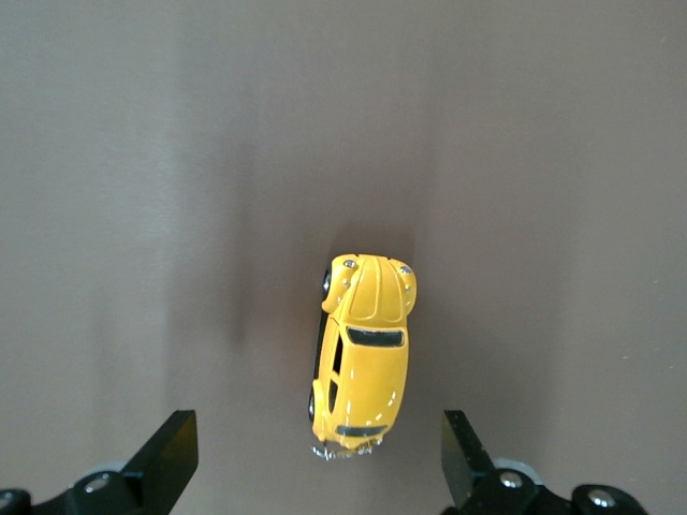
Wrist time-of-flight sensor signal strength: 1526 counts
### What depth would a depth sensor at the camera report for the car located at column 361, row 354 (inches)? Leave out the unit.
7.8

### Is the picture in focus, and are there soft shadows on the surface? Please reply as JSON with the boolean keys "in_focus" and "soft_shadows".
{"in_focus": true, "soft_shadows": true}

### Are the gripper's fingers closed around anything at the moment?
No, the gripper's fingers are open and not holding anything.

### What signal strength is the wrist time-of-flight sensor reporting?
The wrist time-of-flight sensor is reporting a signal strength of 1526 counts.

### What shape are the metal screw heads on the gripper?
The metal screw heads are round.

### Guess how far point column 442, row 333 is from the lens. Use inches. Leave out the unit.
9.7

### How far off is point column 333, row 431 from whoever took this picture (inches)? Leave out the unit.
8.3

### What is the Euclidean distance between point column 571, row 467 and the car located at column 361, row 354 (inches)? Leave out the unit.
7.6

